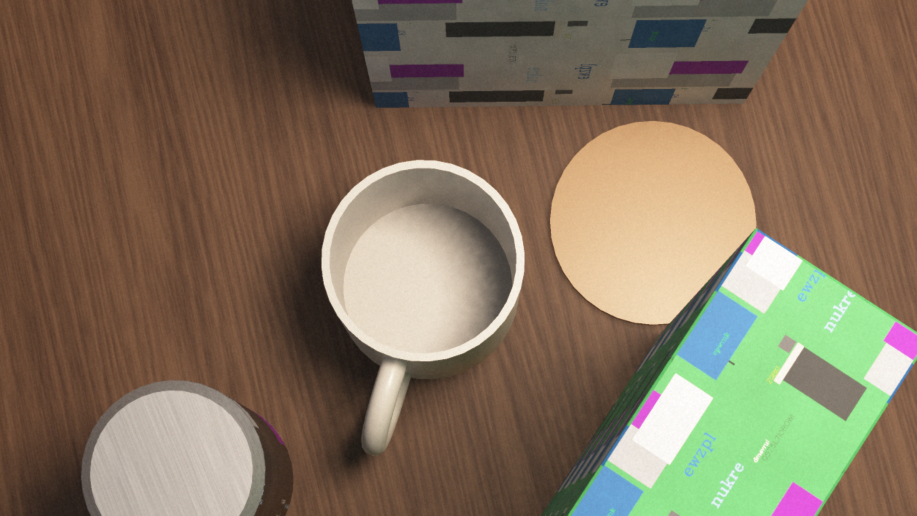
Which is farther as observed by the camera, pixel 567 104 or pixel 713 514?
pixel 567 104

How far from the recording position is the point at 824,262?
2.767 feet

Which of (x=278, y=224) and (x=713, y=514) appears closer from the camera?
(x=713, y=514)

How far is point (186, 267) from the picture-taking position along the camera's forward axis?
2.772 feet

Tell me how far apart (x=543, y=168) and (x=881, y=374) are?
31.7 centimetres

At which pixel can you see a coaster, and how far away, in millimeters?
[648, 218], 842 millimeters

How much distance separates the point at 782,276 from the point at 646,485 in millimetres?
69

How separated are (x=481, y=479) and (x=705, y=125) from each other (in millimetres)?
178

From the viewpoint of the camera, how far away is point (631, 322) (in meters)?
0.840

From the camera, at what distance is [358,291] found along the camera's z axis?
2.753 ft

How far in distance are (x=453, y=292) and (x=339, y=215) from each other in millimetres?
94

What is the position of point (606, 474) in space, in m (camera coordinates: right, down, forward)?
(0.041, 0.059, 0.548)

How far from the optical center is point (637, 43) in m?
0.746

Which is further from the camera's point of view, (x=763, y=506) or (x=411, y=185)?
(x=411, y=185)

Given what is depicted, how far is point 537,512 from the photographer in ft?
2.722

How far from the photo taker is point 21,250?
84.7 centimetres

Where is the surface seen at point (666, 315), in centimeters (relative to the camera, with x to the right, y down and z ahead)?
(8.7, 2.4, 83.7)

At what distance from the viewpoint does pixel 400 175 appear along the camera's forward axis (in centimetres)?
77.3
